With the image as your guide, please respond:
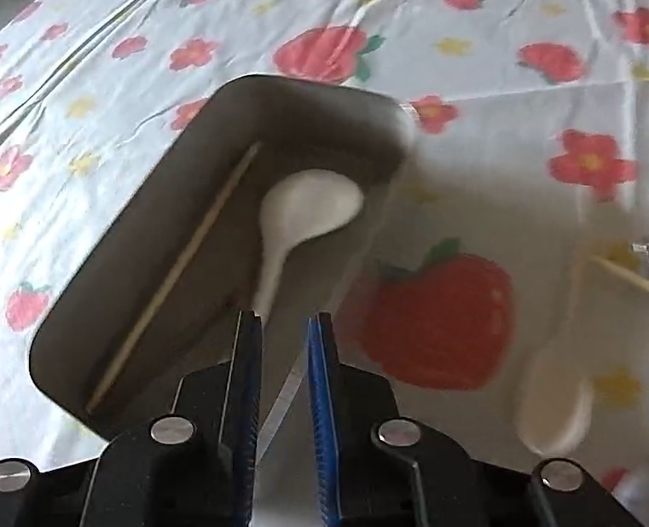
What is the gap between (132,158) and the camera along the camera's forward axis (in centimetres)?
34.7

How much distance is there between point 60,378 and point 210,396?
0.172 metres

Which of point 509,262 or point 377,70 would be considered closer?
point 509,262

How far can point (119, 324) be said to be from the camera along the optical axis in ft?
0.869

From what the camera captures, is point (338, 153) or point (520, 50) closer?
point (338, 153)

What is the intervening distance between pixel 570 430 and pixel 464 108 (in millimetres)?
210

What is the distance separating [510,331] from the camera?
24.2 cm

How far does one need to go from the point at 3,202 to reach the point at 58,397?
0.205m

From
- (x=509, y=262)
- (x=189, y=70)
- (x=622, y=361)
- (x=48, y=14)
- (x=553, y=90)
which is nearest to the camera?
(x=622, y=361)

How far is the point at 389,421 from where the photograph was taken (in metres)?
0.087

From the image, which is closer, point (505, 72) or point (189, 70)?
point (505, 72)

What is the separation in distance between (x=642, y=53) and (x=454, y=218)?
0.228m

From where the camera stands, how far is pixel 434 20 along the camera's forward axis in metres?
0.382

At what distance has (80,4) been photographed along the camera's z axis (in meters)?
0.513

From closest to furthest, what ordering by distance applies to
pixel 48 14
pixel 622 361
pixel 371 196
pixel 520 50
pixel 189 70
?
1. pixel 622 361
2. pixel 371 196
3. pixel 520 50
4. pixel 189 70
5. pixel 48 14

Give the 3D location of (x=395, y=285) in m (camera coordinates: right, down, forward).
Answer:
(0.036, 0.011, 0.265)

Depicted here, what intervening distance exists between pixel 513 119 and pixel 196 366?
0.241 meters

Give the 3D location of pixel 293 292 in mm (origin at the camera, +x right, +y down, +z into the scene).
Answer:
(-16, 15, 271)

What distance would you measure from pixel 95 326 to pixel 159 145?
0.506 ft

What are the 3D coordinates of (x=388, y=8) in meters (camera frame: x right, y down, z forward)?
(0.057, -0.210, 0.400)

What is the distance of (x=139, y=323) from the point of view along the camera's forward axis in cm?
27.0

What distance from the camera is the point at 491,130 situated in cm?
31.1

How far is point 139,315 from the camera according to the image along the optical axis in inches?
10.71
